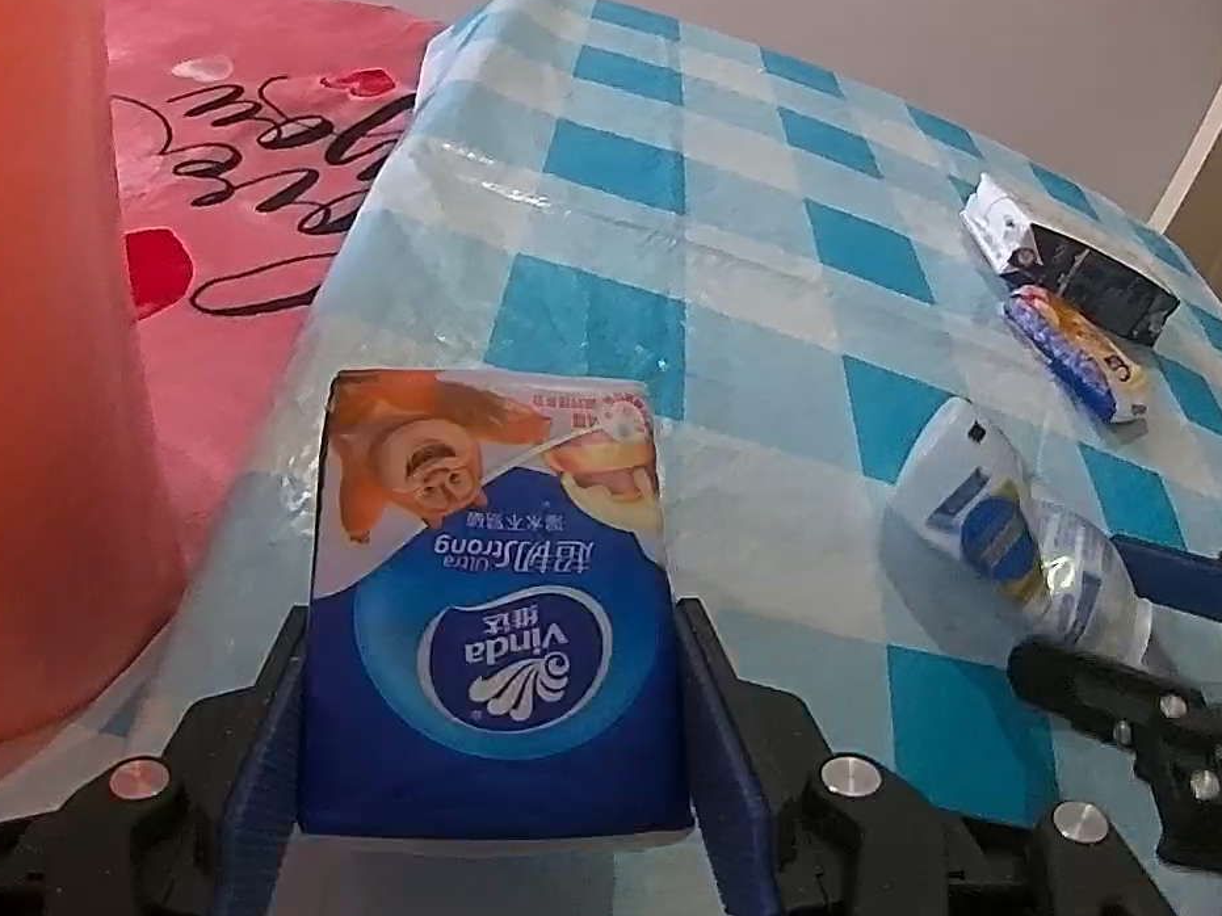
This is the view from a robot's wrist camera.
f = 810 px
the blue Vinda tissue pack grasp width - 5.1 cm
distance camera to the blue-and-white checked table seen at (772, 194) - 32.3 cm
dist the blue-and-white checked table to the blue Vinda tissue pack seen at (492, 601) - 27.4 cm
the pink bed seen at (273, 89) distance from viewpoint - 54.7 cm
